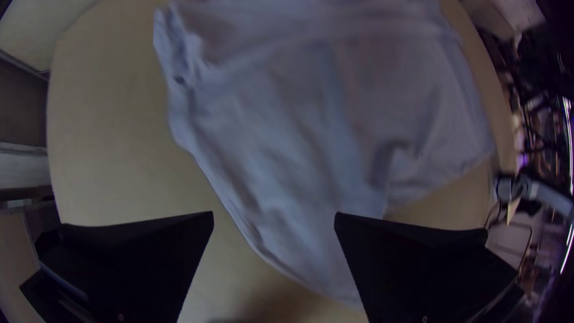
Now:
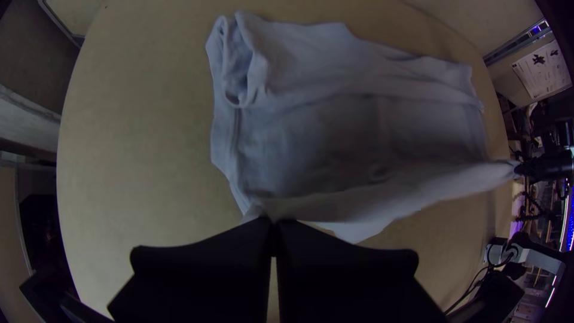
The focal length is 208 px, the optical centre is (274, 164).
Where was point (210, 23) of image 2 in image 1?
[151, 19]
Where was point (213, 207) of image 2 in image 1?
[187, 189]
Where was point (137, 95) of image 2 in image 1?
[104, 107]
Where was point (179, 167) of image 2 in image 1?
[151, 159]
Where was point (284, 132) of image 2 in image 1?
[236, 101]
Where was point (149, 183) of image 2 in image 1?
[129, 182]
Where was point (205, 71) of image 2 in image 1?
[157, 66]
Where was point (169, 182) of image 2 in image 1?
[146, 175]
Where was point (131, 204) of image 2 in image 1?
[120, 206]
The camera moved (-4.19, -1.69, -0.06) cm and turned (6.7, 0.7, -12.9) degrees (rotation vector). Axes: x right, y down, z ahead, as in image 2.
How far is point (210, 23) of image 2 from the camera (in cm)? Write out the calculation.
Same point in image 1: (151, 19)
Lens distortion: too large to triangulate
Estimated depth ≈ 25.3 cm
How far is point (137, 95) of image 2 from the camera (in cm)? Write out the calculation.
Same point in image 1: (104, 107)
Lens distortion: too large to triangulate
Estimated depth ≈ 22.5 cm
